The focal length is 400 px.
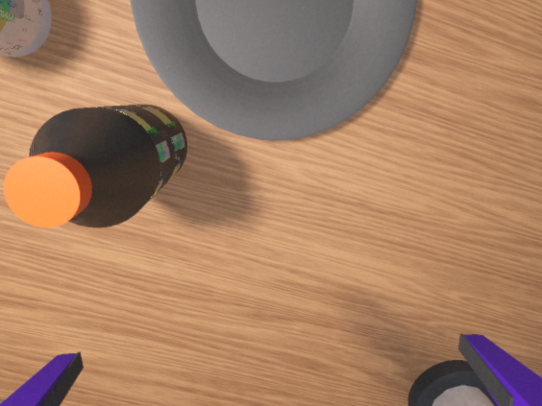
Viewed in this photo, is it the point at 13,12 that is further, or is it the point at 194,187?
the point at 194,187

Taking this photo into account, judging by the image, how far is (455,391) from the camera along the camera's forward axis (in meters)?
0.383

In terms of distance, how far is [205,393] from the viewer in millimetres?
397

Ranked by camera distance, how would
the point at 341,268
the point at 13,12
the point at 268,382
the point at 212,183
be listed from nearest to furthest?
the point at 13,12, the point at 212,183, the point at 341,268, the point at 268,382

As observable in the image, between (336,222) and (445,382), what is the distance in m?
0.193

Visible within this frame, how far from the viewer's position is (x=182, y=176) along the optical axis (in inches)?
13.41

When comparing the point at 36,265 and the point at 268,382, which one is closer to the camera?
the point at 36,265

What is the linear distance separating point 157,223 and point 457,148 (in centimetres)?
27.1

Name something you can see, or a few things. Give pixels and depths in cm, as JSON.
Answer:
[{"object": "bottle", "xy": [96, 165], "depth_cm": 18.6}, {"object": "plate", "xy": [274, 44], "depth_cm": 31.4}]

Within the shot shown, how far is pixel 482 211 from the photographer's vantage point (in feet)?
1.191

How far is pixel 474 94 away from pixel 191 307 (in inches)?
12.31

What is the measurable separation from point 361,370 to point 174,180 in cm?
26.3

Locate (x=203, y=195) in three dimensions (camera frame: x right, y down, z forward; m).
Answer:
(-0.059, -0.007, 0.346)

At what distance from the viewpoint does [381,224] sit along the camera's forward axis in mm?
361

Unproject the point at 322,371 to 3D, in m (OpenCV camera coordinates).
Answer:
(0.051, 0.169, 0.398)

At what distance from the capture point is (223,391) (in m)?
0.398

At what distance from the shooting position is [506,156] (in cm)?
35.1

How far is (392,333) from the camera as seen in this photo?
0.391m
